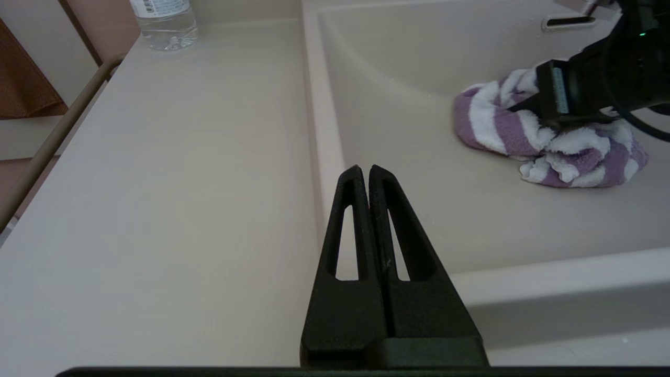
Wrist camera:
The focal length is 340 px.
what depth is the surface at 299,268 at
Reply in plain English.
The surface at 299,268 is at a depth of 23.2 centimeters.
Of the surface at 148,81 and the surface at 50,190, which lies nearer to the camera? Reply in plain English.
Looking at the surface at 148,81 and the surface at 50,190, the camera sits closer to the surface at 50,190.
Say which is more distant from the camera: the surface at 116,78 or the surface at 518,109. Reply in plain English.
Depth comparison of the surface at 116,78 and the surface at 518,109: the farther is the surface at 116,78.
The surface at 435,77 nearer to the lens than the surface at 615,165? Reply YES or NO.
NO
